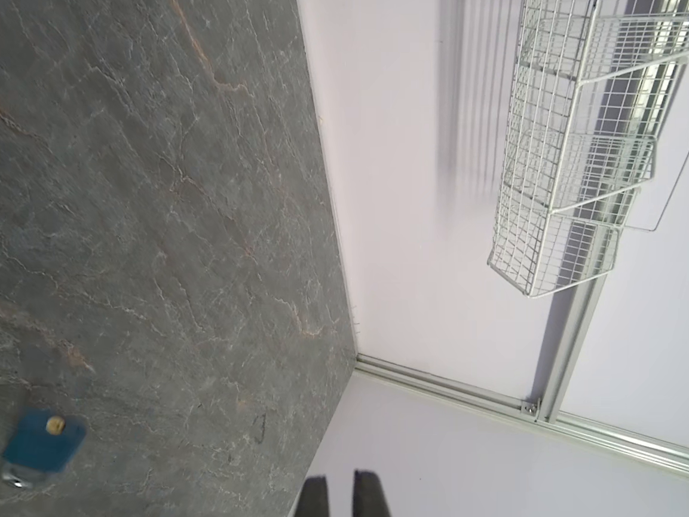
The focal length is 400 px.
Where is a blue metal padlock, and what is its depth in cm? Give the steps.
Pixel: (46, 439)
Endpoints: (13, 436), (66, 463)
Span in pixels = √((66 − 13)² + (463 − 436)²) = 59 px
Physical span ≈ 4.1 cm
Distance from the camera = focal length × physical span / span in pixels = 400 × 4.1 / 59 = 27.8 cm
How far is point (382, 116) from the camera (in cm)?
56.6
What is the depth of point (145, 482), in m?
0.386
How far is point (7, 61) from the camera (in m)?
0.235
